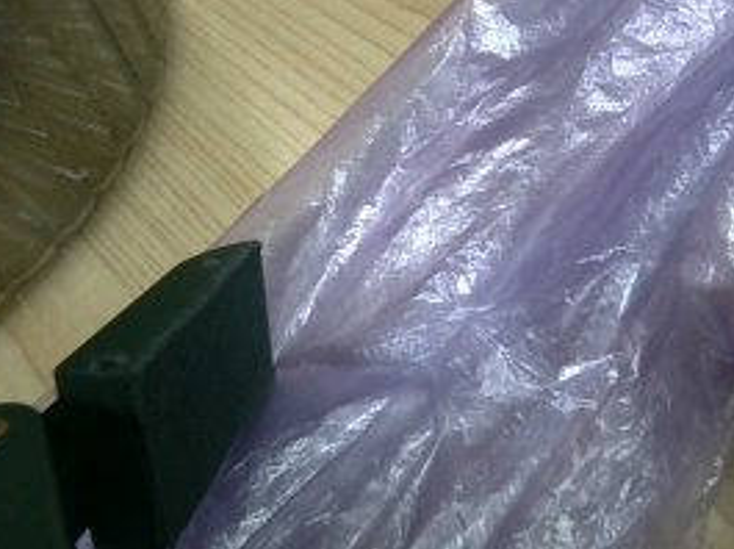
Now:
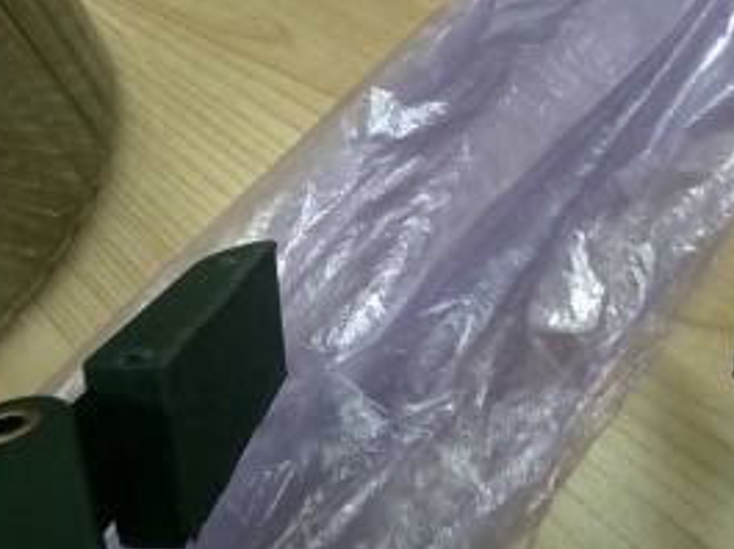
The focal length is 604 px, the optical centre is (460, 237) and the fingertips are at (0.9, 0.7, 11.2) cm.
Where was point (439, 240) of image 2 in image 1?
[565, 179]
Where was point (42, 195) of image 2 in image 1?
[91, 108]
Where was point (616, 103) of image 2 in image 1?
out of view
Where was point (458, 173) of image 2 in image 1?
[581, 103]
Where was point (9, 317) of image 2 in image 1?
[51, 252]
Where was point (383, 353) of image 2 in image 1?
[527, 305]
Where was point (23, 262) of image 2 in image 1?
[69, 186]
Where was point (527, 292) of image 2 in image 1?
[679, 241]
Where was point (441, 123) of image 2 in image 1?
[556, 45]
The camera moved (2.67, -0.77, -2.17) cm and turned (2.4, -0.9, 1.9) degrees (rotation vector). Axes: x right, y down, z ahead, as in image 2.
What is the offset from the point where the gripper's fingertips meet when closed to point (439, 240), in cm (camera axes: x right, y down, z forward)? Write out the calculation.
Match in image 1: (565, 179)
Lens distortion: small
With the camera's turn undone = (565, 179) rotated by (-2.4, 0.9, -1.9) degrees = (573, 201)
Shift in x = 573 - 439 = 134 px
Pixels from centre = 573 - 460 = 113 px
Depth = (focal length * move right - pixels from centre * move ahead) / shift = (604 * 2.67 - 113 * (-2.17)) / 134 = (1612.68 - (-245.21)) / 134 = 1857.89 / 134 = 13.9 cm
Right of the camera = (x - centre x) * depth / focal length = (439 - 460) * 13.9 / 604 = -0.5 cm
Down from the camera = (y - centre y) * depth / focal length = (240 - 237) * 13.9 / 604 = 0.1 cm
Offset = (right, down, depth) - fingertips = (-0.5, 0.1, 13.9) - (0.9, 0.7, 11.2) = (-1.4, -0.6, 2.7) cm
Between the fingers? no
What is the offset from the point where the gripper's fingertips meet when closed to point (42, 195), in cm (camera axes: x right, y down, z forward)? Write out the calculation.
Match in image 1: (91, 108)
Lens distortion: small
With the camera's turn undone = (91, 108) rotated by (-2.4, 0.9, -1.9) degrees = (103, 147)
Shift in x = 103 - 42 = 61 px
Pixels from centre = 103 - 460 = -357 px
Depth = (focal length * move right - pixels from centre * move ahead) / shift = (604 * 2.67 - (-357) * (-2.17)) / 61 = (1612.68 - 774.69) / 61 = 837.99 / 61 = 13.7 cm
Right of the camera = (x - centre x) * depth / focal length = (42 - 460) * 13.7 / 604 = -9.5 cm
Down from the camera = (y - centre y) * depth / focal length = (195 - 237) * 13.7 / 604 = -1.0 cm
Offset = (right, down, depth) - fingertips = (-9.5, -1.0, 13.7) - (0.9, 0.7, 11.2) = (-10.4, -1.7, 2.5) cm
Between the fingers? no
